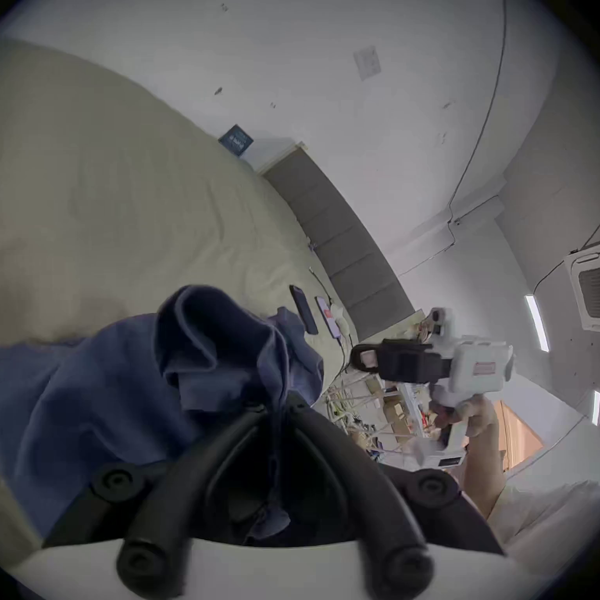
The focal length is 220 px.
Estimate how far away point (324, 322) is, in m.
0.748
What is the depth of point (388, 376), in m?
0.239
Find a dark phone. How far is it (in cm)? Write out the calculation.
Position in the image: (297, 294)
Endpoints: (295, 286), (313, 334)
Size in pixels = √((313 − 295)² + (334 − 286)²) = 51 px
Physical size ≈ 14.9 cm
Depth = focal length × physical size ÷ size in pixels = 220 × 14.9 ÷ 51 = 64.3 cm
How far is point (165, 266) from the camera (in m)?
0.254
